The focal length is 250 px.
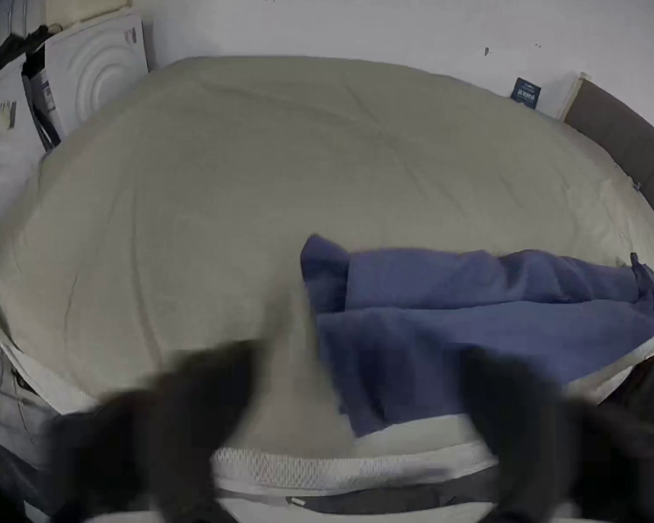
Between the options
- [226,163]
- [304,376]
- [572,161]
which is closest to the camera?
[304,376]

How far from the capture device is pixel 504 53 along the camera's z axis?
64.2 centimetres

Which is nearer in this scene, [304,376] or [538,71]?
[304,376]

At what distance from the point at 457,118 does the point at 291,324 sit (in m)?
0.54

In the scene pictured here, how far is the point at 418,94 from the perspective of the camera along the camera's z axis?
50.5 centimetres

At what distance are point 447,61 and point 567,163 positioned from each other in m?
0.73

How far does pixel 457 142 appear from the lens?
0.35 metres

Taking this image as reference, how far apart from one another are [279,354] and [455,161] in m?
0.34

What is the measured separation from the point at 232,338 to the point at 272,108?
1.243ft

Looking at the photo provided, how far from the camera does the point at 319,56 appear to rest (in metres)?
0.81

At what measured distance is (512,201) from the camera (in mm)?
276

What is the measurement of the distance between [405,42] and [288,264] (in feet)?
3.58

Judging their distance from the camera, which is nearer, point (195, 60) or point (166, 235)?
point (166, 235)

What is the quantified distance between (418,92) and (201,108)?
0.53m

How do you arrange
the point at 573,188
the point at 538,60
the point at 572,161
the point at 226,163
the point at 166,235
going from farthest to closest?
1. the point at 538,60
2. the point at 572,161
3. the point at 573,188
4. the point at 226,163
5. the point at 166,235

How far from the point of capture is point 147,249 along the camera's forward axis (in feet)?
0.69

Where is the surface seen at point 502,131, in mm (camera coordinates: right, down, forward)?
(412, -306, 430)

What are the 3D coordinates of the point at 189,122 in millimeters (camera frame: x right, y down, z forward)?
(-249, -232, 348)

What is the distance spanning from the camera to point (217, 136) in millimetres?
319

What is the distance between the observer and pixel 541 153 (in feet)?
1.31

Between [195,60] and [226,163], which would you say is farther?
[195,60]

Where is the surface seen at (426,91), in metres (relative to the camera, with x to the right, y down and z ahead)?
(0.266, -0.474, 0.539)

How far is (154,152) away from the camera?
300 mm
